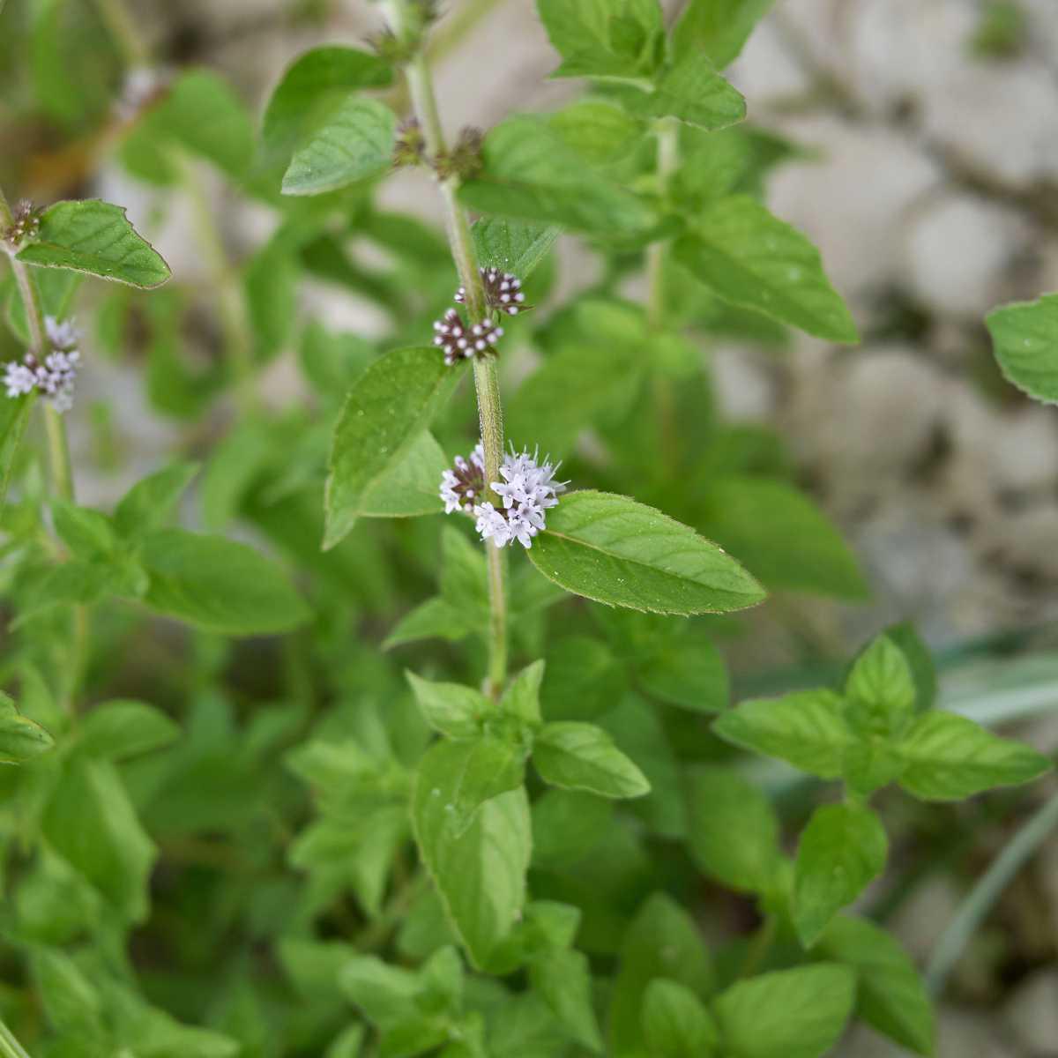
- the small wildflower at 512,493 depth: 26cm
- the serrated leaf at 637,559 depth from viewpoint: 26cm
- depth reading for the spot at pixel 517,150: 24cm
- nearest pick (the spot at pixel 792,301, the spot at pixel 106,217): The spot at pixel 106,217
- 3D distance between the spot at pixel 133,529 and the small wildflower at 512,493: 8cm
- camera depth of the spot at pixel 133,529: 31cm
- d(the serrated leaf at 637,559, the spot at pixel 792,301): 7cm
